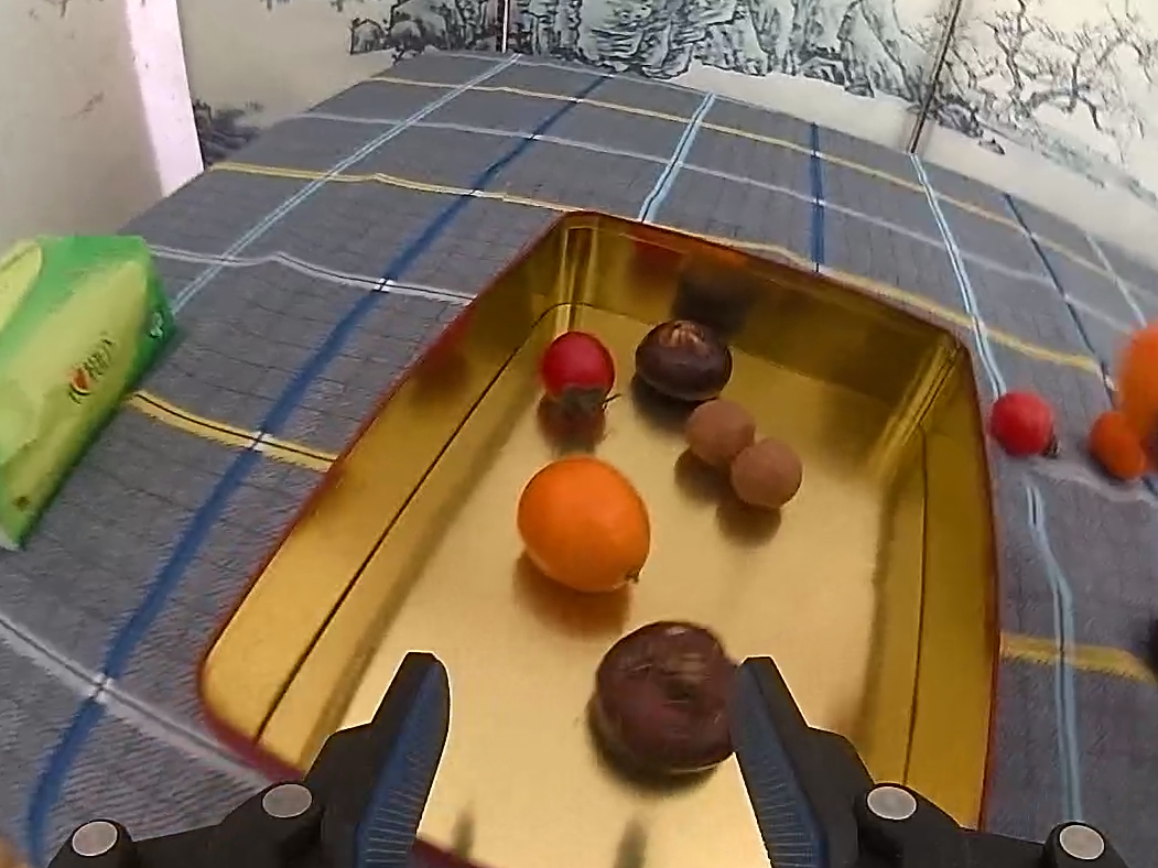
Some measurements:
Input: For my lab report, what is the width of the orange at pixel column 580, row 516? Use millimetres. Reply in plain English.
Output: A gripper closing on the orange at pixel column 580, row 516 needs an opening of about 36 millimetres.
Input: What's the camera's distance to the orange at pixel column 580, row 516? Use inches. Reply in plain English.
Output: In camera coordinates, the orange at pixel column 580, row 516 has a depth of 7.3 inches.
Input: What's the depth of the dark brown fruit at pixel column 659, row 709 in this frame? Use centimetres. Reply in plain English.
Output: Measured from the camera, the dark brown fruit at pixel column 659, row 709 is 15.8 centimetres away.
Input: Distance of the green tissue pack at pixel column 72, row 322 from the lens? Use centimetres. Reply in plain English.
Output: From where the picture was taken, the green tissue pack at pixel column 72, row 322 is about 19.8 centimetres away.
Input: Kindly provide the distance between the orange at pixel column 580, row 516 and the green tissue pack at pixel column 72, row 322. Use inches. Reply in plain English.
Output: Between the orange at pixel column 580, row 516 and the green tissue pack at pixel column 72, row 322, the distance is 8.2 inches.
